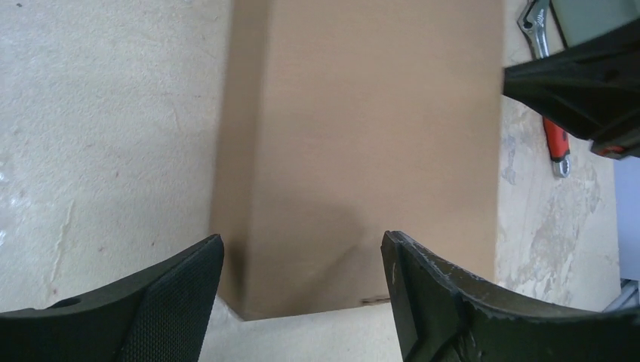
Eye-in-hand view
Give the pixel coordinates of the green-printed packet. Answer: Not in frame.
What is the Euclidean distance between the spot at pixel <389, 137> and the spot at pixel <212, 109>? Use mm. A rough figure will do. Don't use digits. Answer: One hundred millimetres.
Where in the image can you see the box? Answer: <362, 136>
